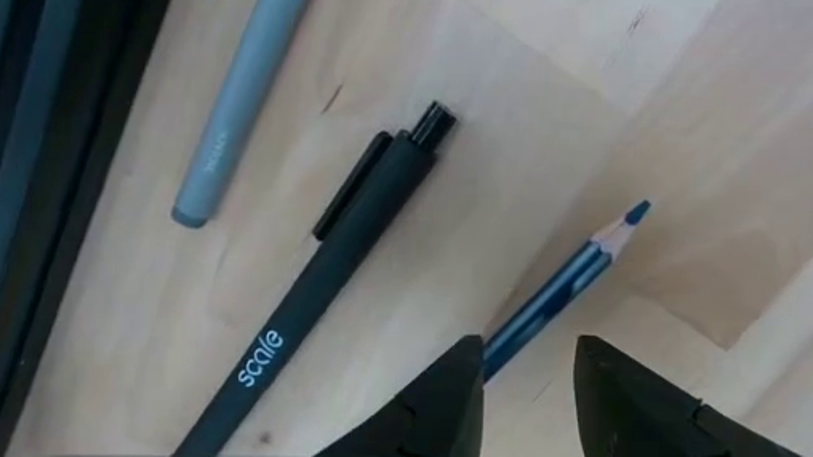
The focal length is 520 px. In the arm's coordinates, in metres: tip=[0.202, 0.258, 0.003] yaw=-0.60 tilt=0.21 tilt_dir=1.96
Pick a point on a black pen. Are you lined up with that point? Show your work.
Black pen: pixel (396, 162)
Spot straight below the gripper: (536, 345)
Offset right in the picture ≈ -0.030 m
Offset up in the picture ≈ 0.042 m
Picture right, in the arm's axes = (cos(yaw), sin(yaw)) = (cos(-0.60), sin(-0.60)) = (0.825, -0.565)
Picture up, in the arm's axes = (-sin(yaw), cos(yaw)) = (0.565, 0.825)
Move = offset right × picture right + offset up × picture up = -0.030 × (0.825, -0.565) + 0.042 × (0.565, 0.825) = (-0.001, 0.052) m
Goal = tip + move = (0.202, 0.258) + (-0.001, 0.052) = (0.201, 0.310) m
Length of the move = √((-0.001)² + 0.052²) = 0.052 m
Lined up (within 0.02 m)? 0.052 ≥ 0.02, so no
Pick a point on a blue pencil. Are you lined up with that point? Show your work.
Blue pencil: pixel (599, 251)
Spot straight below the gripper: (536, 345)
Offset right in the picture ≈ 0.013 m
Offset up in the picture ≈ 0.023 m
Picture right, in the arm's axes = (cos(yaw), sin(yaw)) = (cos(-0.60), sin(-0.60)) = (0.825, -0.565)
Picture up, in the arm's axes = (-sin(yaw), cos(yaw)) = (0.565, 0.825)
Move = offset right × picture right + offset up × picture up = 0.013 × (0.825, -0.565) + 0.023 × (0.565, 0.825) = (0.024, 0.012) m
Goal = tip + move = (0.202, 0.258) + (0.024, 0.012) = (0.226, 0.270) m
Length of the move = √(0.024² + 0.012²) = 0.027 m
Lined up (within 0.02 m)? 0.027 ≥ 0.02, so no
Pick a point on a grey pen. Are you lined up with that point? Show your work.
Grey pen: pixel (258, 74)
Spot straight below the gripper: (536, 345)
Offset right in the picture ≈ -0.061 m
Offset up in the picture ≈ 0.060 m
Picture right, in the arm's axes = (cos(yaw), sin(yaw)) = (cos(-0.60), sin(-0.60)) = (0.825, -0.565)
Picture up, in the arm's axes = (-sin(yaw), cos(yaw)) = (0.565, 0.825)
Move = offset right × picture right + offset up × picture up = -0.061 × (0.825, -0.565) + 0.060 × (0.565, 0.825) = (-0.016, 0.084) m
Goal = tip + move = (0.202, 0.258) + (-0.016, 0.084) = (0.186, 0.342) m
Length of the move = √((-0.016)² + 0.084²) = 0.086 m
Lined up (within 0.02 m)? 0.086 ≥ 0.02, so no
